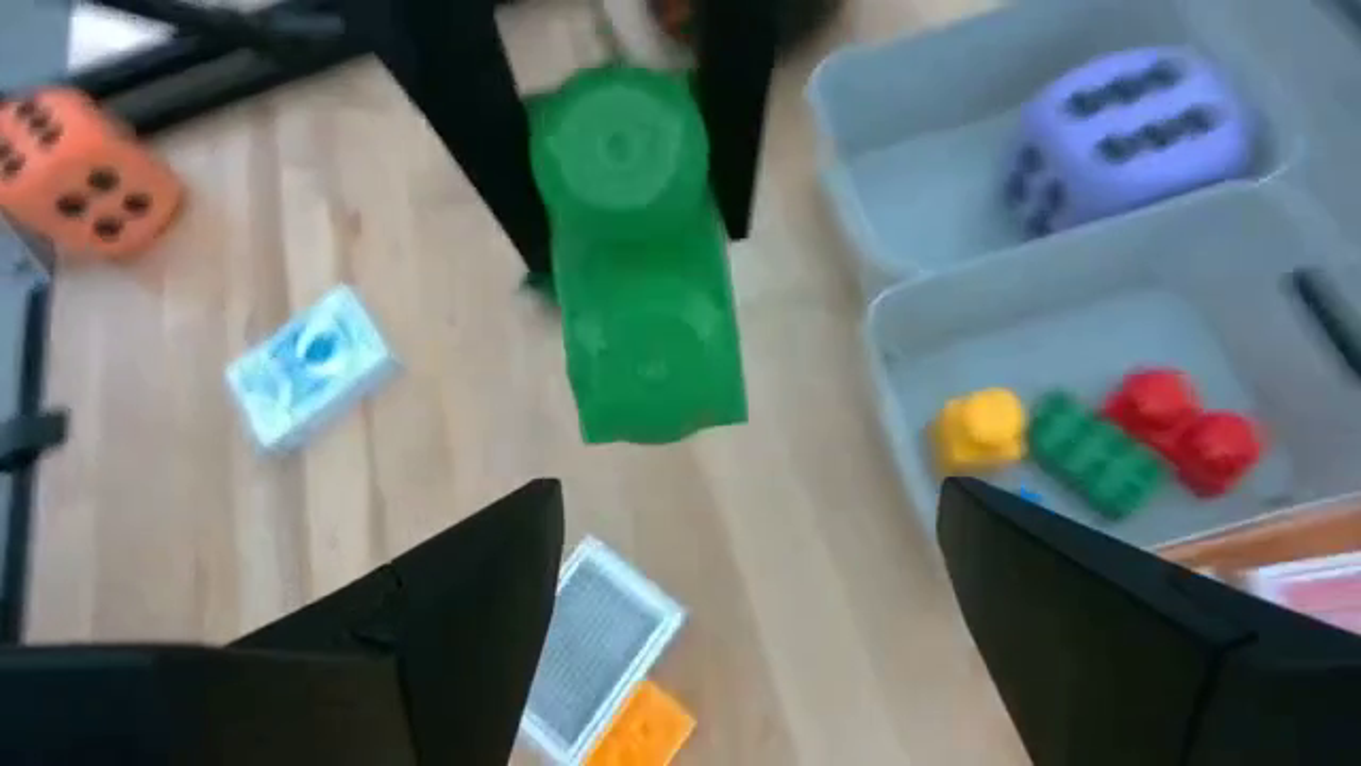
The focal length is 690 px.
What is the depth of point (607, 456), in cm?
38.6
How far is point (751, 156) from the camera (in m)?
0.115
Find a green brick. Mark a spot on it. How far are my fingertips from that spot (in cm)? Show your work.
Where the fingertips would meet: pixel (749, 504), depth ≈ 10.9 cm
Green brick: pixel (1085, 450), depth ≈ 32.4 cm
Forward = object depth - fingertip depth = 32.4 - 10.9 = 21.5 cm
Right of the fingertips ≈ 18.1 cm
Down from the fingertips ≈ 1.1 cm
Distance = sqrt(forward^2 + right^2 + down^2) = sqrt(21.5^2 + 18.1^2 + 1.1^2) = 28.1 cm
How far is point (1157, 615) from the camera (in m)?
0.063
